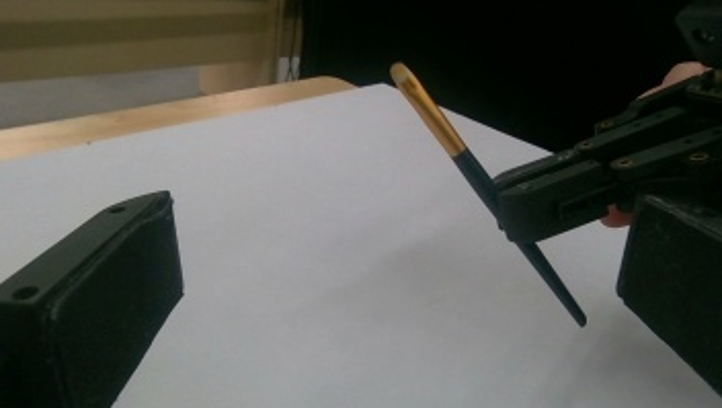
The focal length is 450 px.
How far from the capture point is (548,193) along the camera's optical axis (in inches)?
6.77

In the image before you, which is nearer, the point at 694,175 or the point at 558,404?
the point at 694,175

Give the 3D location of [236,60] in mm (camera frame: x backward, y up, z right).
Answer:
(-1794, 583, -504)

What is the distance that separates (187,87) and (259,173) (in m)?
2.16

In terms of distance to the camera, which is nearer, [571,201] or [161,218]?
[161,218]

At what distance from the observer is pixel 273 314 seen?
247 millimetres

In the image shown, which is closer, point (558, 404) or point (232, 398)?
point (232, 398)

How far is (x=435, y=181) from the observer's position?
1.353 feet

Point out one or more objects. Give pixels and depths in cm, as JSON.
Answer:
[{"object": "brush", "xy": [476, 177], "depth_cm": 17.6}]

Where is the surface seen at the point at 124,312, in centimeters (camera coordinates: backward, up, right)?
(-7.3, -1.8, -3.9)

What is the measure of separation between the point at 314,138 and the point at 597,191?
314mm

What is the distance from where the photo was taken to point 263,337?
0.23m

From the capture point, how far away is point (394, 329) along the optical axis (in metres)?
0.25

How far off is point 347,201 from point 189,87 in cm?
221.0

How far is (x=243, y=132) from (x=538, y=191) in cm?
32.6

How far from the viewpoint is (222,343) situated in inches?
8.84

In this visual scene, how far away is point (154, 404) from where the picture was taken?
0.19m

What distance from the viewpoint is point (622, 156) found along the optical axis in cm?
18.5
